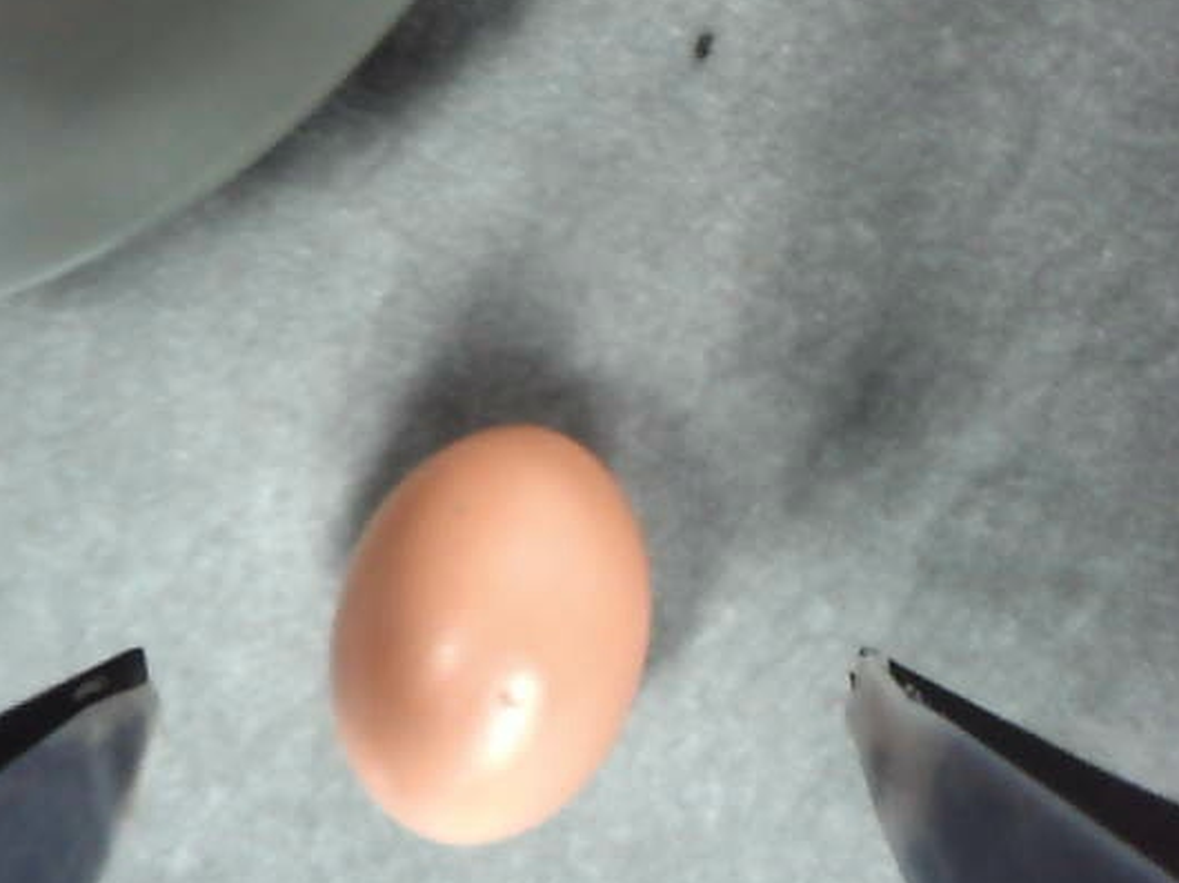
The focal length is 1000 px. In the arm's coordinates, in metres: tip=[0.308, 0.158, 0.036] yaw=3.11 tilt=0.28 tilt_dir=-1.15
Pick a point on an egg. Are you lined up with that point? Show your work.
Egg: pixel (497, 597)
Spot straight below the gripper: (506, 675)
Error right in the picture ≈ 0.000 m
Error up in the picture ≈ 0.012 m
Picture right, in the arm's axes = (cos(yaw), sin(yaw)) = (cos(3.11), sin(3.11)) = (-1.000, 0.032)
Picture up, in the arm's axes = (-sin(yaw), cos(yaw)) = (-0.032, -1.000)
Move = error right · picture right + error up · picture up = 0.000 · (-1.000, 0.032) + 0.012 · (-0.032, -1.000) = (0.000, -0.012) m
Goal = tip + move = (0.308, 0.158) + (0.000, -0.012) = (0.308, 0.146) m
Distance to move = √(0.000² + (-0.012)²) = 0.012 m
Lined up (within 0.02 m)? 0.012 < 0.02, so yes
